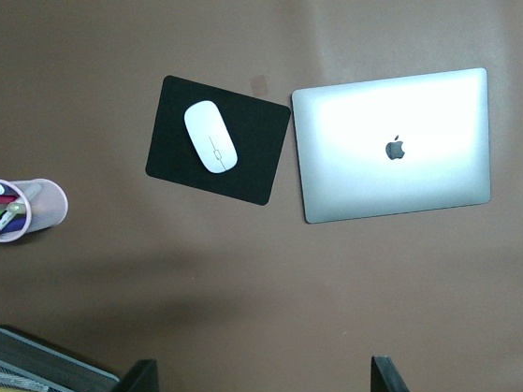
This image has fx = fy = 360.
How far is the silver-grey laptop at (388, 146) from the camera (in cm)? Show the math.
Actual size ≈ 30.2 cm
Edge pixels: (298, 157), (488, 135)
Size in the image = √((488 - 298)² + (157 - 135)²) = 191 px
Depth = focal length · actual size / size in the image = 360 · 30.2 / 191 = 56.9 cm
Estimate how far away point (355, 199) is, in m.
0.589
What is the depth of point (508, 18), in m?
0.546
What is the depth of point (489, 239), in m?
0.603
